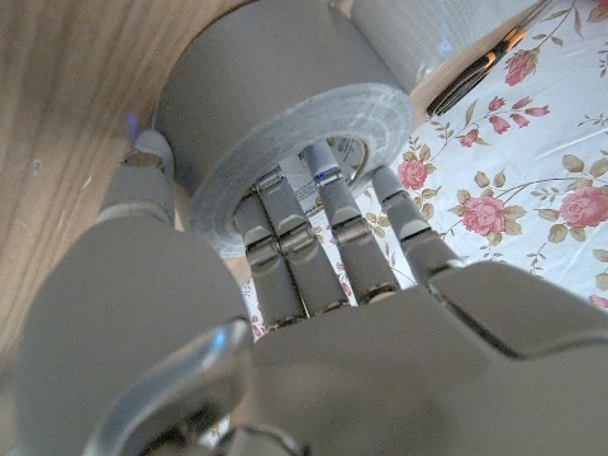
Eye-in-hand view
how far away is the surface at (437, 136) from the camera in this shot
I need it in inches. 18.7 in
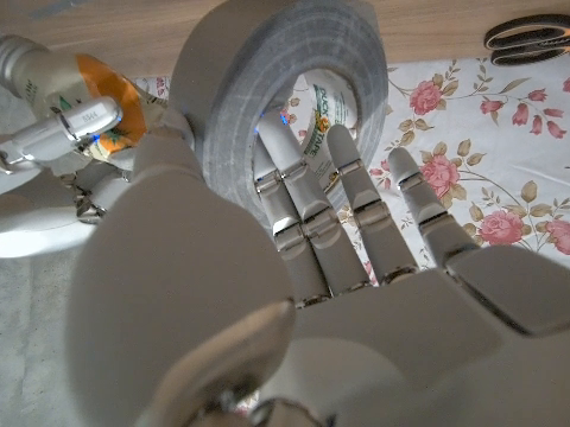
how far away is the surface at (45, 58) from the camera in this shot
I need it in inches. 7.8 in
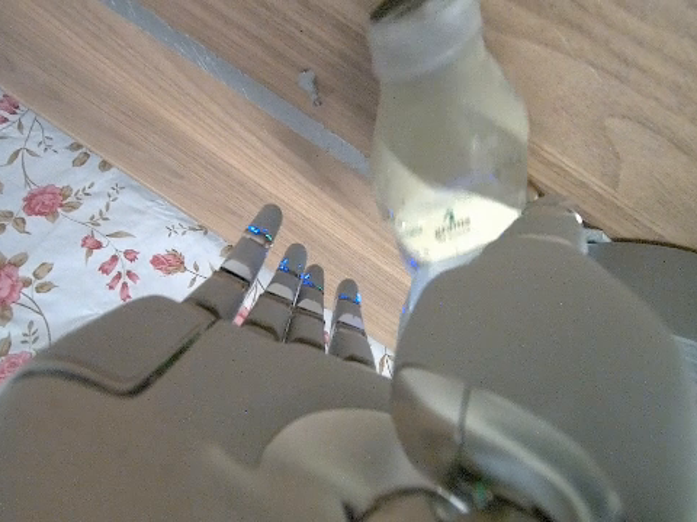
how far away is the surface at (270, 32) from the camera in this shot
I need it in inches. 7.6 in
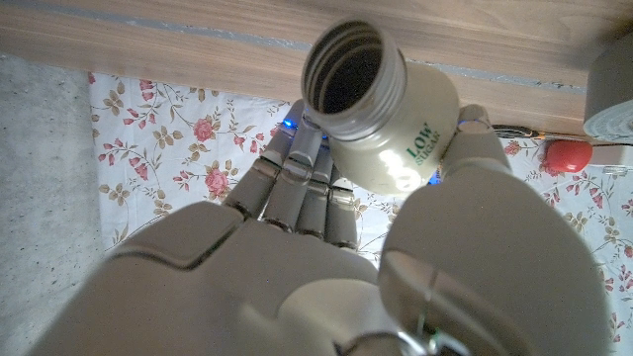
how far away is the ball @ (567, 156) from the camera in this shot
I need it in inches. 20.3 in
